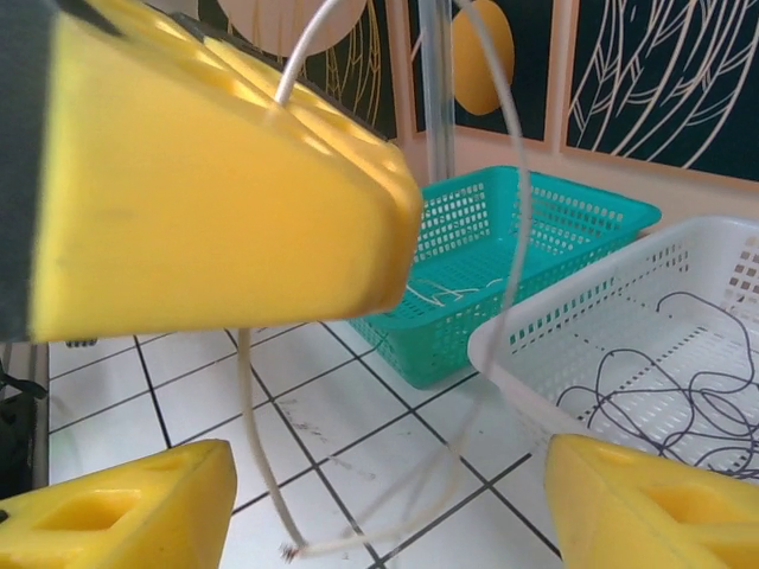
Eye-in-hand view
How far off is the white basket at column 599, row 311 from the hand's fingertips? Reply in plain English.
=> That's about 38.0 cm.
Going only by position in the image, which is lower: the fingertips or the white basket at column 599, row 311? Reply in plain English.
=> The fingertips are lower in the image.
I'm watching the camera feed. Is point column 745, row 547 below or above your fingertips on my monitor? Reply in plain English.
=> Point column 745, row 547 appears below the fingertips in the picture.
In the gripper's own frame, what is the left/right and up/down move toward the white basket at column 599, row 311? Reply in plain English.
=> It's 19.5 cm to the right and 13.2 cm down.
